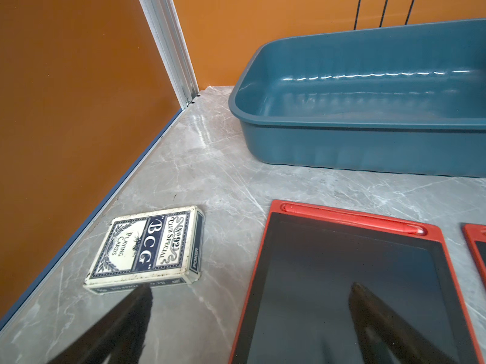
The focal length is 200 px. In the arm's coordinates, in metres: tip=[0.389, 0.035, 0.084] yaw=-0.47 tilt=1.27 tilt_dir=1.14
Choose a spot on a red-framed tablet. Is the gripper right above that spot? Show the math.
Red-framed tablet: pixel (343, 263)
Spot straight below the gripper: (261, 331)
Gap right in the image ≈ 0.068 m
Gap up in the image ≈ 0.041 m
Image right, in the arm's axes = (cos(yaw), sin(yaw)) = (cos(-0.47), sin(-0.47)) = (0.892, -0.453)
Image up, in the arm's axes = (-sin(yaw), cos(yaw)) = (0.453, 0.892)
Move = gap right × image right + gap up × image up = 0.068 × (0.892, -0.453) + 0.041 × (0.453, 0.892) = (0.079, 0.006) m
Goal = tip + move = (0.389, 0.035) + (0.079, 0.006) = (0.468, 0.041) m
Distance to move = √(0.079² + 0.006²) = 0.079 m
Lined up (within 0.02 m)? 0.079 ≥ 0.02, so no
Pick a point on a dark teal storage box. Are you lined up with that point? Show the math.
Dark teal storage box: pixel (426, 99)
Spot straight below the gripper: (261, 331)
Gap right in the image ≈ 0.246 m
Gap up in the image ≈ 0.249 m
Image right, in the arm's axes = (cos(yaw), sin(yaw)) = (cos(-0.47), sin(-0.47)) = (0.892, -0.453)
Image up, in the arm's axes = (-sin(yaw), cos(yaw)) = (0.453, 0.892)
Move = gap right × image right + gap up × image up = 0.246 × (0.892, -0.453) + 0.249 × (0.453, 0.892) = (0.332, 0.111) m
Goal = tip + move = (0.389, 0.035) + (0.332, 0.111) = (0.721, 0.146) m
Distance to move = √(0.332² + 0.111²) = 0.350 m
Lined up (within 0.02 m)? 0.350 ≥ 0.02, so no
